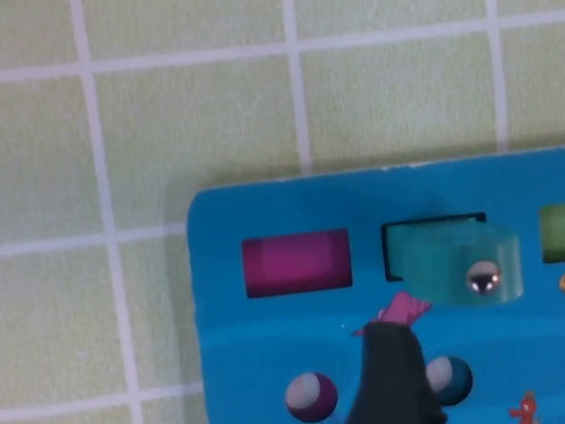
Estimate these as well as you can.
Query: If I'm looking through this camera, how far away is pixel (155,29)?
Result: about 6.5 inches
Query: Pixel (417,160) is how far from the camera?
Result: about 6.7 inches
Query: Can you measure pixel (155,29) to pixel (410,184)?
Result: about 2.6 inches
